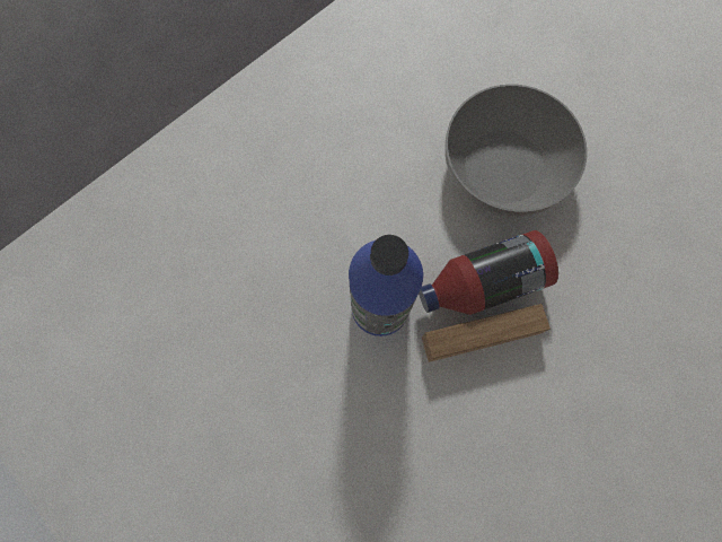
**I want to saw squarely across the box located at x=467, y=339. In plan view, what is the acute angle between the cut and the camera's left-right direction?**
76°

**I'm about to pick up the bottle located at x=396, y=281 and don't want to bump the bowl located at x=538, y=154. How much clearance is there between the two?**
0.122 m

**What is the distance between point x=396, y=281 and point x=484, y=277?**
0.159 m

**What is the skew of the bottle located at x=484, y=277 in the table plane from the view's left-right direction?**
20°

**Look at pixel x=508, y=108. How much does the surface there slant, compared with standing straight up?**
35°

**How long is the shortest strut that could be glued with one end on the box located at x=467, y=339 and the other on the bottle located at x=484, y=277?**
0.008 m

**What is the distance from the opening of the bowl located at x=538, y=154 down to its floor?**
0.053 m

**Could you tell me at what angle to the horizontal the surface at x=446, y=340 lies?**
0°

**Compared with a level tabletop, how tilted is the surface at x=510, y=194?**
0°

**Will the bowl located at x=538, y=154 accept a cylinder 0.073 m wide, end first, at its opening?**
yes

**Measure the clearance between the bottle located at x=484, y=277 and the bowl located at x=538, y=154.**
0.019 m

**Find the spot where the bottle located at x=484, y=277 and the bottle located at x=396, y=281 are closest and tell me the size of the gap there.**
0.010 m

